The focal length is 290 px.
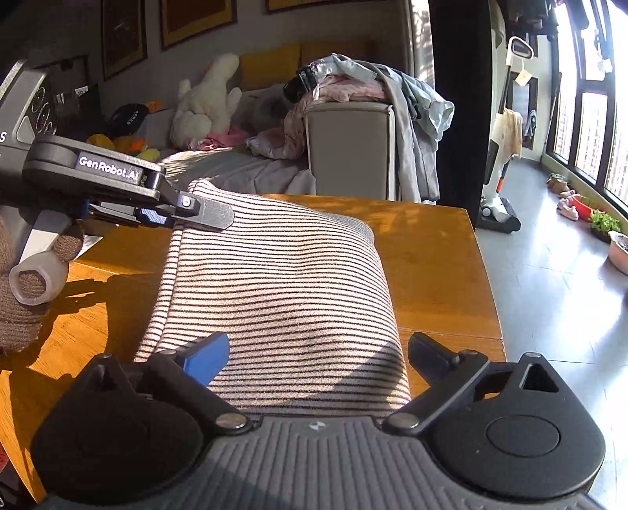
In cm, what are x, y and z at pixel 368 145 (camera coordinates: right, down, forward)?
(13.8, -32.4, 73.4)

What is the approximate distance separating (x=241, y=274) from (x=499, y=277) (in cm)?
123.6

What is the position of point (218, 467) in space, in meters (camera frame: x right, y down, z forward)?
(-0.018, 0.037, 0.042)

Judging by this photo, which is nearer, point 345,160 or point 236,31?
point 345,160

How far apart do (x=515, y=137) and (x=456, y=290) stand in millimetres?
1451

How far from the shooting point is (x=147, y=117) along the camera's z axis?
1638mm

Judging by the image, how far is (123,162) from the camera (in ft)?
0.367

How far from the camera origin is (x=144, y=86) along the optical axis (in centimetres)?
167.9

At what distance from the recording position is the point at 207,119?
4.440ft

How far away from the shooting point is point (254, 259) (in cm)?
19.0

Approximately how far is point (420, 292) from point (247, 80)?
63.77 inches

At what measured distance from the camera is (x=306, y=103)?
76.8cm

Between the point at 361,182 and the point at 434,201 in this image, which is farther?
the point at 434,201

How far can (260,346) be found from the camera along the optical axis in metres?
0.152

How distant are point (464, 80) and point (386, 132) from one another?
606 mm

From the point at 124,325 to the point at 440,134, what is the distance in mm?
1055

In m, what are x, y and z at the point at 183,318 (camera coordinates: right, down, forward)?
(-0.079, 0.031, 0.160)

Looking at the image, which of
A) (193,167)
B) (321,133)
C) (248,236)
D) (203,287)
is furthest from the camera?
(193,167)

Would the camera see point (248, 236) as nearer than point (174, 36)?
Yes

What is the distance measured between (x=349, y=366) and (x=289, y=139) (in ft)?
2.880

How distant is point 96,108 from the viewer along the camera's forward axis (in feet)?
6.083

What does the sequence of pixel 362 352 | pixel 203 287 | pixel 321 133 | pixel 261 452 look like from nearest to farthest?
1. pixel 261 452
2. pixel 362 352
3. pixel 203 287
4. pixel 321 133

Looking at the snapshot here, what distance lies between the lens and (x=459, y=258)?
30.2cm
